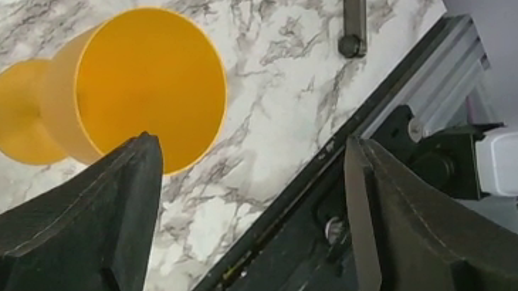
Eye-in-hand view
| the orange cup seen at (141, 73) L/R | left |
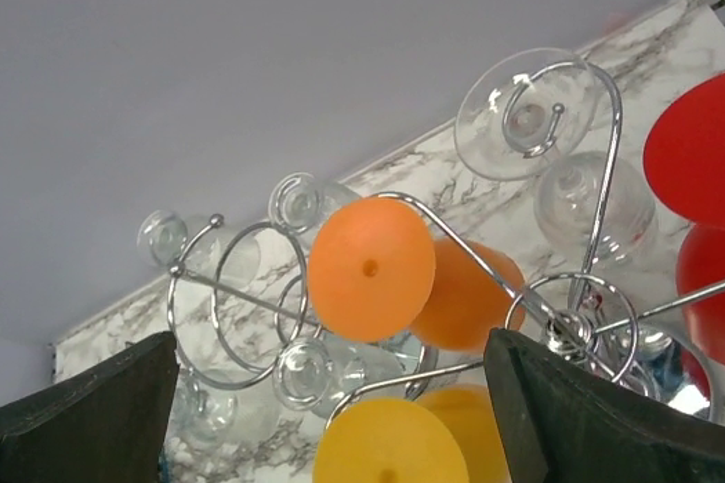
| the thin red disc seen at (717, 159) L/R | right |
